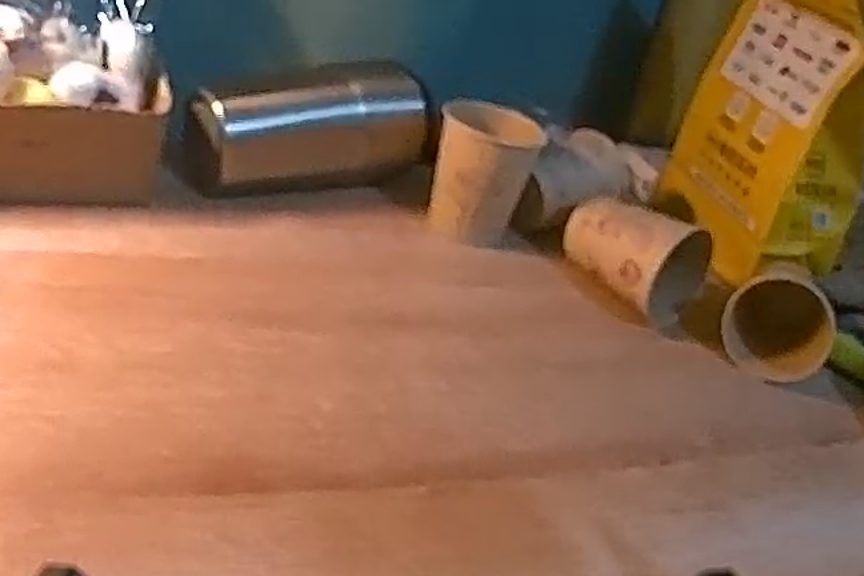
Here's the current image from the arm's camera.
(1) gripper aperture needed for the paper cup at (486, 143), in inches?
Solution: roughly 2.3in
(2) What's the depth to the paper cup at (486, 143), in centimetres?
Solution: roughly 50.1cm
